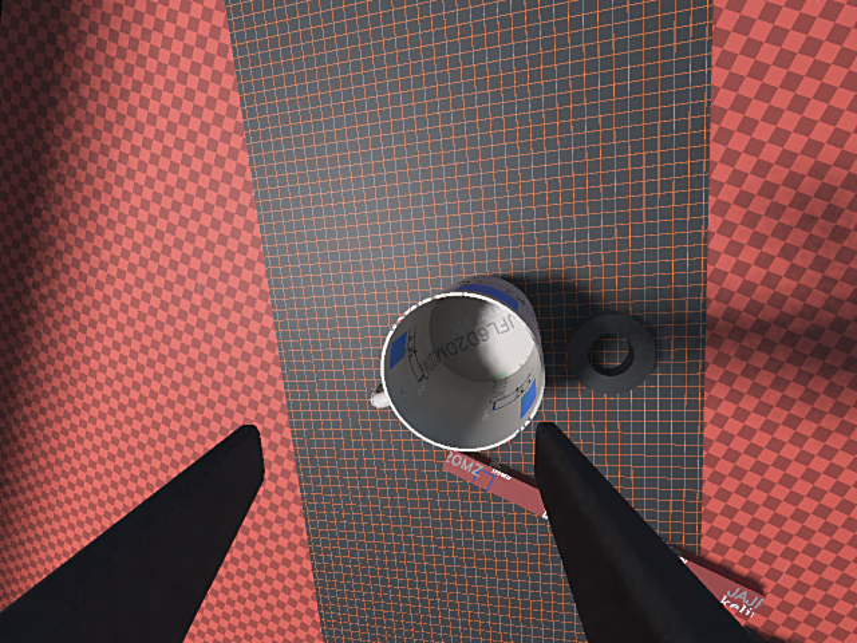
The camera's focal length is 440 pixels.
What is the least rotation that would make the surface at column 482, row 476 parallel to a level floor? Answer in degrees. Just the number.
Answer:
0
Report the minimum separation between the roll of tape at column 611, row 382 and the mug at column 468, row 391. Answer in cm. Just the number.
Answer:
2
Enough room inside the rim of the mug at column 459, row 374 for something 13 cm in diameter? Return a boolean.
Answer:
false
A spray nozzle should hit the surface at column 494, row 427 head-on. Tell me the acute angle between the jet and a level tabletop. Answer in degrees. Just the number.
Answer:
0
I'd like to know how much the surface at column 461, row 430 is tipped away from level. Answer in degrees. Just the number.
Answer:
90
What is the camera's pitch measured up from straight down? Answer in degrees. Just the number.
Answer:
17
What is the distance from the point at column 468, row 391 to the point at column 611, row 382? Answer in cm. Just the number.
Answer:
11
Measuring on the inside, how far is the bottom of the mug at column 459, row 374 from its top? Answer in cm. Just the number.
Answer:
11
